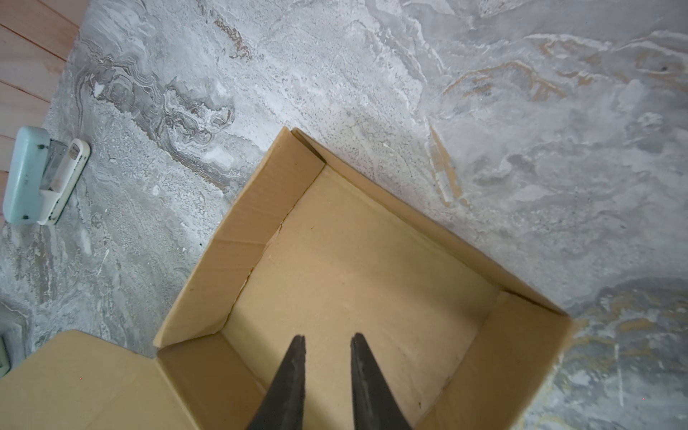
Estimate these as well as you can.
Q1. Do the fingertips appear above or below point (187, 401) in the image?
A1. In the image, the fingertips are above point (187, 401).

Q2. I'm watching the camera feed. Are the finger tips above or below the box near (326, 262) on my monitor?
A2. In the 2D image, the finger tips are below the box near (326, 262).

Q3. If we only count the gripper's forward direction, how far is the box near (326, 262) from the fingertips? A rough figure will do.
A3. 0.08 metres ahead.

